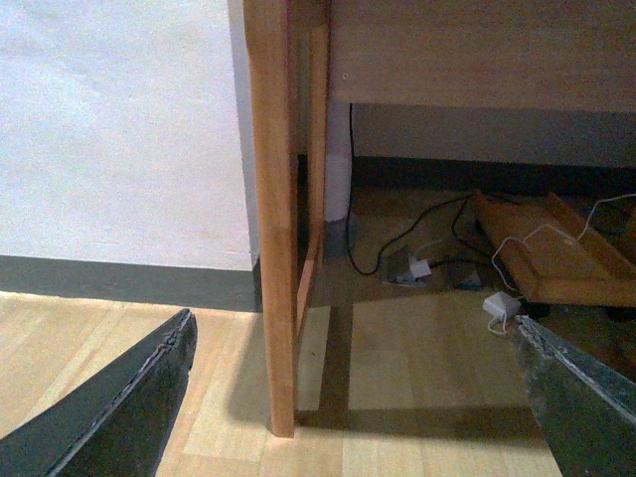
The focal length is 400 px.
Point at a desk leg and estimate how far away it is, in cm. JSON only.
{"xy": [268, 29], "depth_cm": 32.1}
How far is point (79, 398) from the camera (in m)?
0.069
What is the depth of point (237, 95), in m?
0.625
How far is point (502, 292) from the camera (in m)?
0.961
